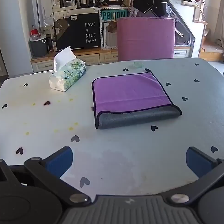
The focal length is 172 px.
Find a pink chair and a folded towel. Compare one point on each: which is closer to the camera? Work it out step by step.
Pink chair: at (145, 39), depth ≈ 201.9 cm
Folded towel: at (130, 94), depth ≈ 68.4 cm
Depths: 68.4 < 201.9
Answer: folded towel
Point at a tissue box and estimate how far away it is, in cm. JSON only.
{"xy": [67, 76], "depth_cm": 67.9}
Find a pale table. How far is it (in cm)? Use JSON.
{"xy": [106, 159], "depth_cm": 46.4}
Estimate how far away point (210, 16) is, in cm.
260.9
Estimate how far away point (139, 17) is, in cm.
187.4
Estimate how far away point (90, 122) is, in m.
0.568
